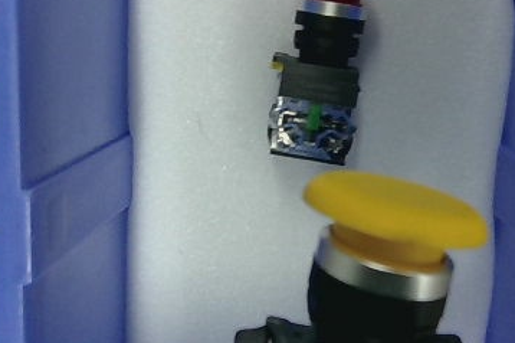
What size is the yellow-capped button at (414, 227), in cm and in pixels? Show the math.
Real span ≈ 4.1 cm
Edge pixels: (304, 196), (477, 246)
Span in pixels = √((477 − 304)² + (246 − 196)²) = 180 px
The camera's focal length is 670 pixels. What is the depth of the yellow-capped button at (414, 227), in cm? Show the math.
Distance from the camera = focal length × real span / span in pixels = 670 × 4.1 / 180 = 15.3 cm
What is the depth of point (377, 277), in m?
0.138
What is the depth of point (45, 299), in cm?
22.5
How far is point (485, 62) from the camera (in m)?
0.304
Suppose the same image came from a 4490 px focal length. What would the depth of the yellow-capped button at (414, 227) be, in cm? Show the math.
Distance from the camera = focal length × real span / span in pixels = 4490 × 4.1 / 180 = 102.3 cm
